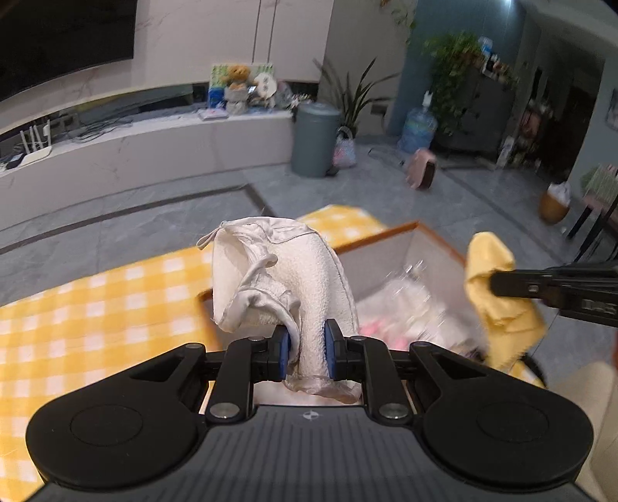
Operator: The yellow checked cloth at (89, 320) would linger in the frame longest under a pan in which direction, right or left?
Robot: left
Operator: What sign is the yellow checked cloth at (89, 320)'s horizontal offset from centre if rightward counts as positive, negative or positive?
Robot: negative
